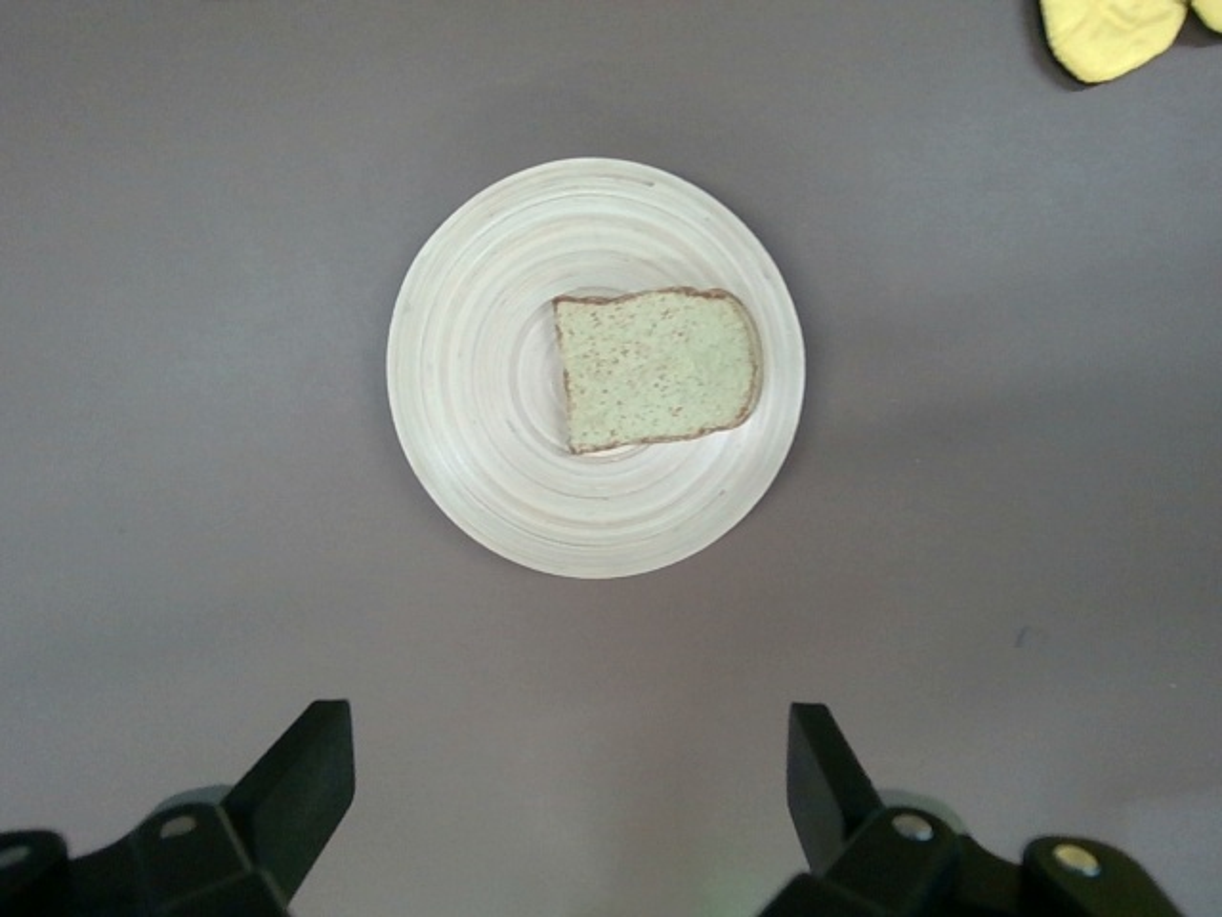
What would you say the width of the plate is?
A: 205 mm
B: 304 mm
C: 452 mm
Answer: B
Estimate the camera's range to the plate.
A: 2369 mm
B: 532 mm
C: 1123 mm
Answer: B
